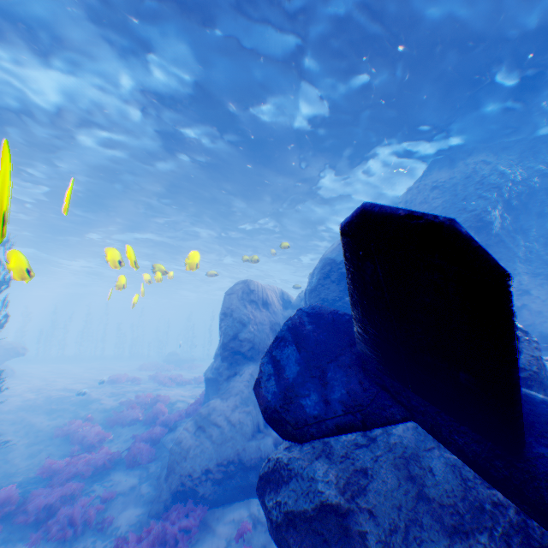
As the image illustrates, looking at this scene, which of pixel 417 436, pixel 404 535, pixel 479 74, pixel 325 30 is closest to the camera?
pixel 404 535

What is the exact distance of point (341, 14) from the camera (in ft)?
25.4

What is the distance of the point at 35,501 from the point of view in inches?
334

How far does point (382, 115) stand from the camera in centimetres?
1118

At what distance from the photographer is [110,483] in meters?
9.96

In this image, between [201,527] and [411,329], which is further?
[201,527]

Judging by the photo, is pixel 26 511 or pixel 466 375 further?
pixel 26 511

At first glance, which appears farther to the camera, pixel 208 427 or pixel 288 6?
pixel 208 427

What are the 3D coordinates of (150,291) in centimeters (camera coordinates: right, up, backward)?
(-2623, -372, -5809)

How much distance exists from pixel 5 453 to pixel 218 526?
1044 centimetres

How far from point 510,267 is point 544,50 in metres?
7.46

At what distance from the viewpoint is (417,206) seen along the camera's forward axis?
1252cm

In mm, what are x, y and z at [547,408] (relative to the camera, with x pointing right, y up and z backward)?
(2564, -1256, -2568)

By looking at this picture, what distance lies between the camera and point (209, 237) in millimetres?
25531

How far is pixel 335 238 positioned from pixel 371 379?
22.5m

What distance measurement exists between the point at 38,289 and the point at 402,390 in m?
77.6

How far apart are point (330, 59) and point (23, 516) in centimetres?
1702

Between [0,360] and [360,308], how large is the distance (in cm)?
3094

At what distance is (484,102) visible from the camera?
1046 centimetres

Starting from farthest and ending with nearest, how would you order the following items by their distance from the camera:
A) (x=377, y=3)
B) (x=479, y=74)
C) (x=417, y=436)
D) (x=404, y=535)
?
(x=479, y=74) > (x=377, y=3) > (x=417, y=436) > (x=404, y=535)

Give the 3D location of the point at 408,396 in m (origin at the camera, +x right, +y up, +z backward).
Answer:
(1.49, -1.36, -3.03)

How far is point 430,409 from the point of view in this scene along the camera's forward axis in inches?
113

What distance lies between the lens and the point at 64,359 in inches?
1524
